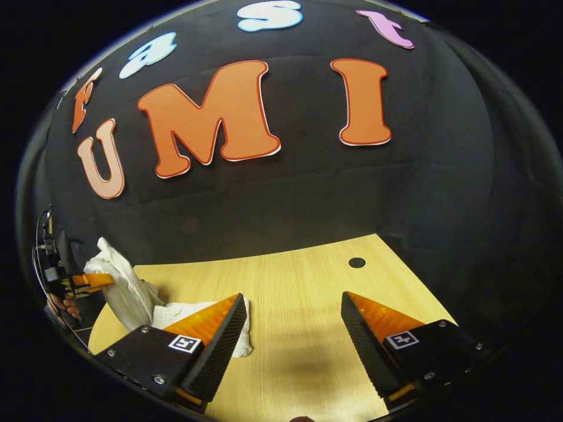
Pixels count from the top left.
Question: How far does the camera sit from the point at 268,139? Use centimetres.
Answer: 44.2

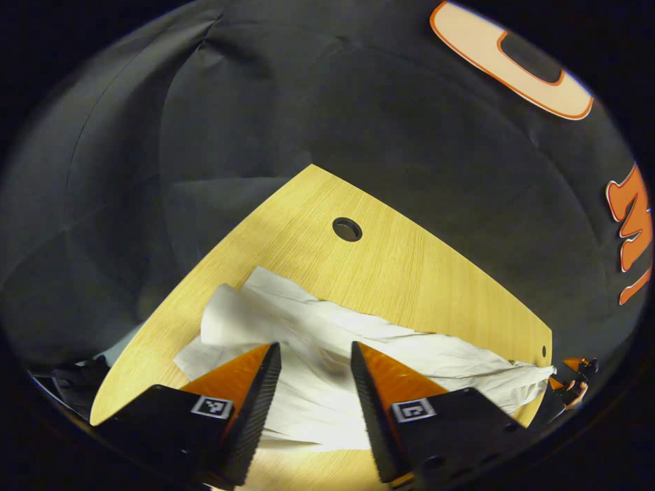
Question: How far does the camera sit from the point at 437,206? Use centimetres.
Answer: 41.4

